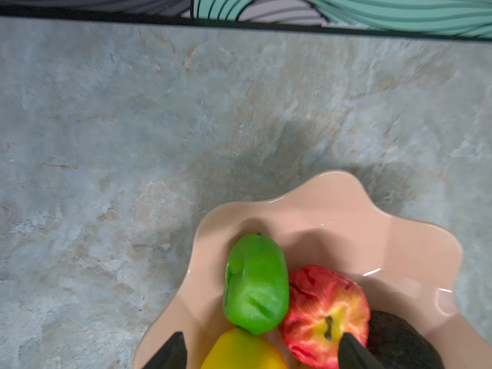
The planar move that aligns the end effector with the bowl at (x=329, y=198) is 0.05 m to the right and 0.01 m up.
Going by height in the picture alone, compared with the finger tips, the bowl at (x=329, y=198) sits higher.
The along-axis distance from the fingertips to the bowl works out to 0.10 m.
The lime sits 0.06 m from the gripper's fingertips.
